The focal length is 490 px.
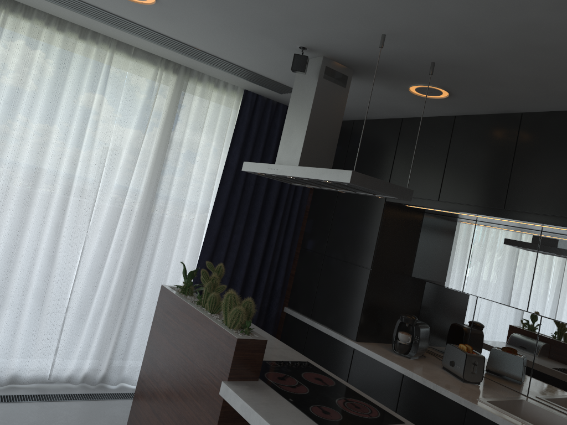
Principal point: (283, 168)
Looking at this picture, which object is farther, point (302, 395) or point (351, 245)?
point (351, 245)

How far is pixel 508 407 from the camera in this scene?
3084 millimetres

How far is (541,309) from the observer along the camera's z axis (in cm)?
317

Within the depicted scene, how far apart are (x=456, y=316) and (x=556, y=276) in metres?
0.94

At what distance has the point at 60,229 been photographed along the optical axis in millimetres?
3463

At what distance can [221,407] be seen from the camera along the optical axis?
7.57 feet

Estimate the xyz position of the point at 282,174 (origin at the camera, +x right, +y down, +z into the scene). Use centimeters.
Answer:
(0, 3, 277)

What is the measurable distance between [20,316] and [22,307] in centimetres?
6

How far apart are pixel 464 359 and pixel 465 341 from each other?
0.48 m

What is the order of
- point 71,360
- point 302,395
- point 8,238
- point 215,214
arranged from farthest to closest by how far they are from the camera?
point 215,214 > point 71,360 > point 8,238 > point 302,395

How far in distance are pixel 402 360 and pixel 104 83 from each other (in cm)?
295

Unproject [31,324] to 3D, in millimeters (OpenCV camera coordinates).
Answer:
(-1764, 1092, 3429)

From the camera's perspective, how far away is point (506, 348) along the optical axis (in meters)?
3.49

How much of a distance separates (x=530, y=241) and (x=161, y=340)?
2.51 metres

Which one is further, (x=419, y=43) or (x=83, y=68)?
(x=83, y=68)

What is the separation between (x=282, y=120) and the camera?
14.5 ft

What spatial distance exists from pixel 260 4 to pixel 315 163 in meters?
0.98

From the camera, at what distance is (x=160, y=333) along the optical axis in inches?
119

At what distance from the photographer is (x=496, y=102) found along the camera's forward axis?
302 cm

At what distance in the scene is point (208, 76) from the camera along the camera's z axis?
4.06m

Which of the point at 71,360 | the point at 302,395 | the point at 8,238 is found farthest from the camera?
the point at 71,360

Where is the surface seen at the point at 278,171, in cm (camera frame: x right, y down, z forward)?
(-3, 1, 281)
